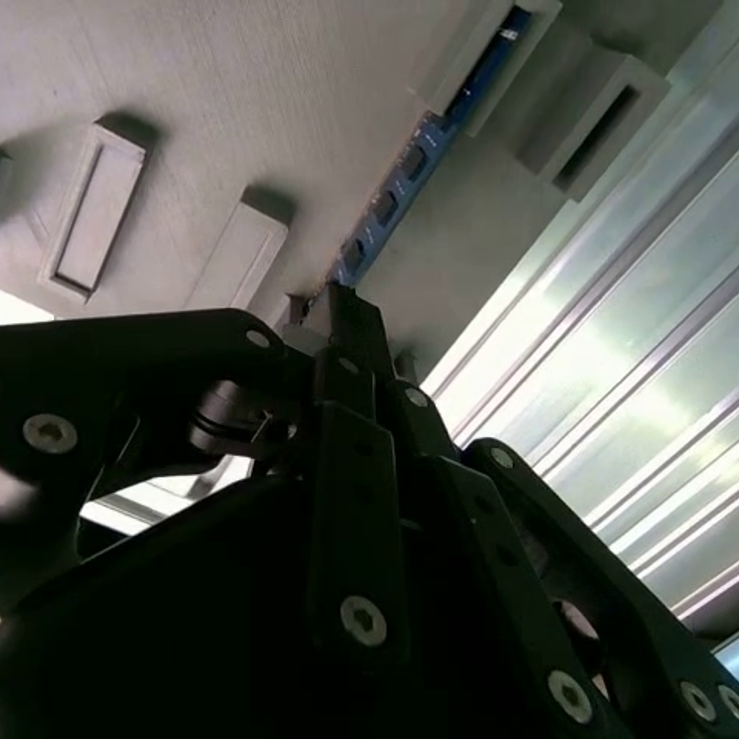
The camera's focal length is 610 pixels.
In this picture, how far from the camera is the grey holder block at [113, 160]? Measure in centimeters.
17.9
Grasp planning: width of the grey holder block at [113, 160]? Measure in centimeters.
1.8
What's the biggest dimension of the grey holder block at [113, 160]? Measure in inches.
2.3
